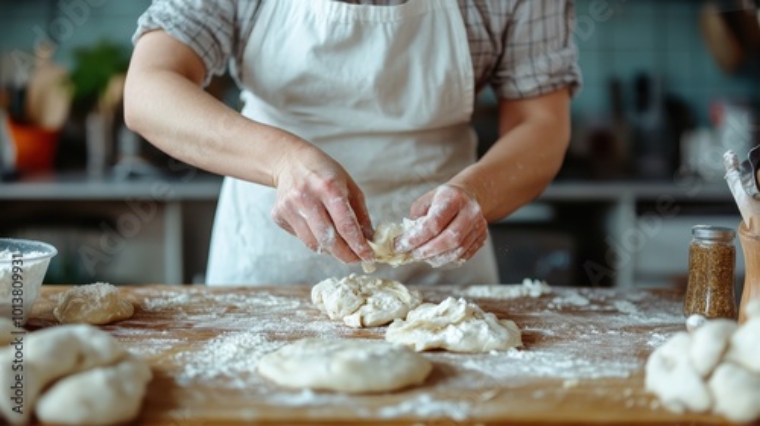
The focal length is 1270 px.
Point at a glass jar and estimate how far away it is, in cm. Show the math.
Pixel: (712, 273)
Endpoints: (710, 317), (712, 227)
Size in the image = sqrt((712 - 710)^2 + (317 - 227)^2) = 90 px
Physical size: about 10.1 cm
Depth = focal length * physical size / size in the image = 1270 * 10.1 / 90 = 142.5 cm
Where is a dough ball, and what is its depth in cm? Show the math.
Pixel: (344, 365)
Endpoints: (259, 364), (432, 367)
Size in the image = sqrt((432 - 259)^2 + (367 - 364)^2) = 173 px
Physical size: about 16.5 cm
Depth = focal length * physical size / size in the image = 1270 * 16.5 / 173 = 121.1 cm
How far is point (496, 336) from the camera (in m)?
1.337
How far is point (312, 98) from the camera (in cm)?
167.0
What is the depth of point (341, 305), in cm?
145.0
